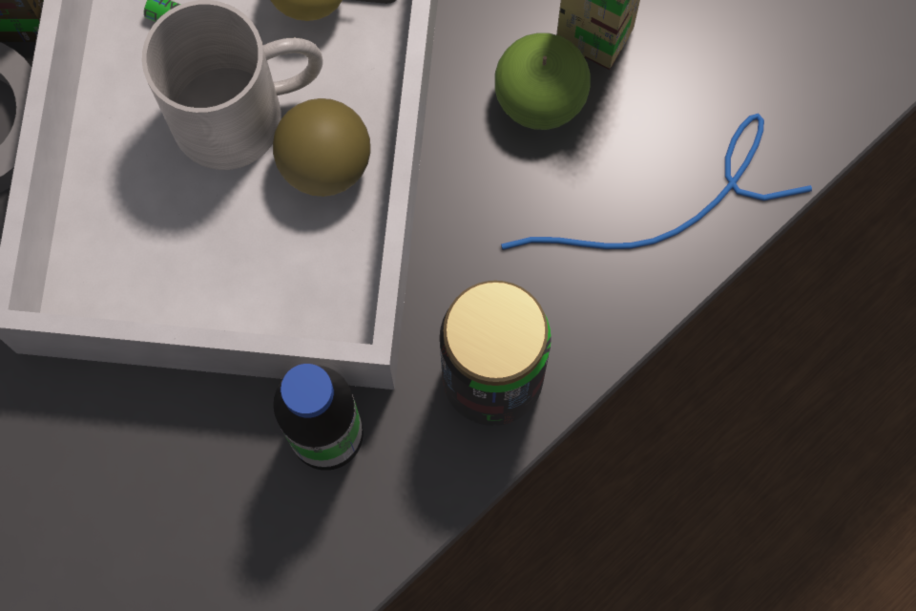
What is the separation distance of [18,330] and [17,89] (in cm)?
19.3

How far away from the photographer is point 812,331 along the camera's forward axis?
6.818 feet

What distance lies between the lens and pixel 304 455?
1.081 metres

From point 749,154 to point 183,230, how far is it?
399 millimetres

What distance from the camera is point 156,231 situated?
1.164m

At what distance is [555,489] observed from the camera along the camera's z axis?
79.89 inches

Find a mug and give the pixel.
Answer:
[214, 72]

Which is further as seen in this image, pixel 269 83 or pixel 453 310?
pixel 269 83

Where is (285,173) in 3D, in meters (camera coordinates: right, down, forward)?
(-0.116, -0.089, 1.130)

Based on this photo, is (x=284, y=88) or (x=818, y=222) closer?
(x=284, y=88)

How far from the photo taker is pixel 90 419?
113.3 centimetres

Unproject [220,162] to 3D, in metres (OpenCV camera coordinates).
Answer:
(-0.164, -0.099, 1.162)

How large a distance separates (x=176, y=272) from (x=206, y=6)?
0.186 metres

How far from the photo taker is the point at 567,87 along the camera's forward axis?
1.134m

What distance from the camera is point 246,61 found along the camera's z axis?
3.837ft

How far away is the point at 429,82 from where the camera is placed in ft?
3.921

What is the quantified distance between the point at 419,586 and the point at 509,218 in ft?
3.034

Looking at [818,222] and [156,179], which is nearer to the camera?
[156,179]

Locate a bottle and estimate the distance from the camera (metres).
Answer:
(319,416), 1.003 metres
